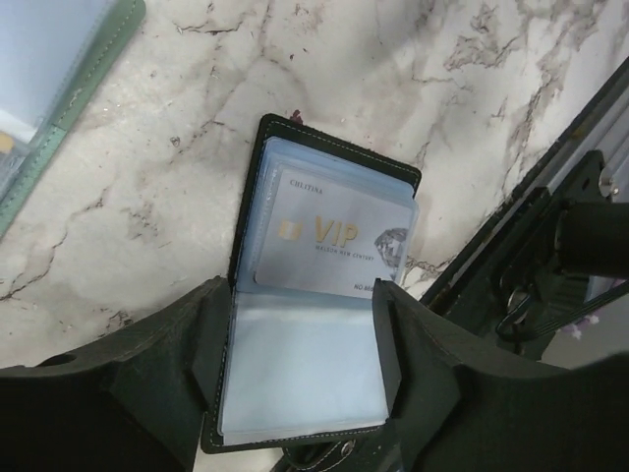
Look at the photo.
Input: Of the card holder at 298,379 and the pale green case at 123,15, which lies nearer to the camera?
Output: The pale green case
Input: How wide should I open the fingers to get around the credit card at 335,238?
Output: 5.4 cm
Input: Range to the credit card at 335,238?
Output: 19.2 cm
